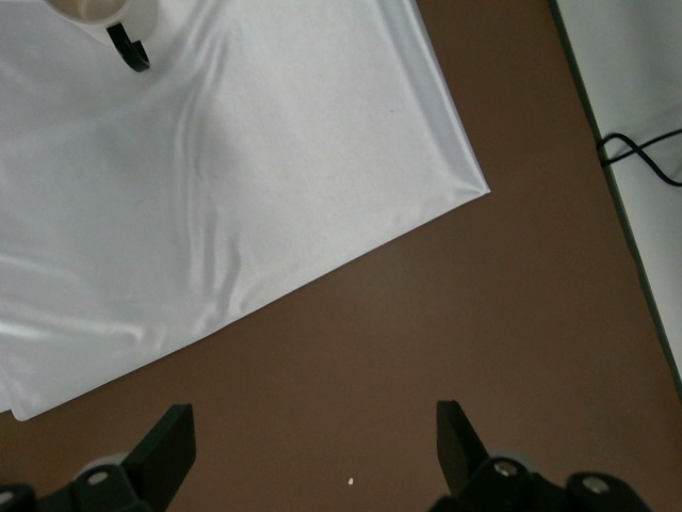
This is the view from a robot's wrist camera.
- Which is closer: pixel [157, 210], pixel [579, 290]?
- pixel [157, 210]
- Which is closer: pixel [647, 178], pixel [48, 319]?
- pixel [48, 319]
- What is the Euclidean distance between pixel [647, 178] and pixel [78, 399], in millimeters?
- 840 millimeters
